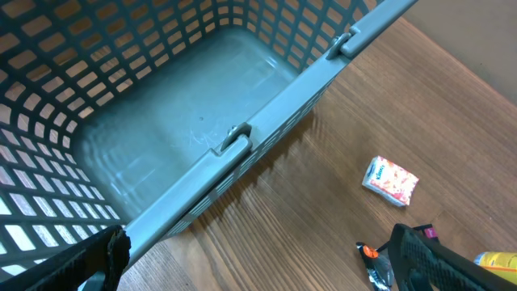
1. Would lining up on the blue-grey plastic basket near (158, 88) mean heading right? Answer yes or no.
No.
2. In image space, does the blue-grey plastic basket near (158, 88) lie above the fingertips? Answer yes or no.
Yes.
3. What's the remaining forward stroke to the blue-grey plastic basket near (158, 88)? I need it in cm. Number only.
36.1
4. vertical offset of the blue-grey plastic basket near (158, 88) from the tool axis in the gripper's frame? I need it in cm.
down 3.3
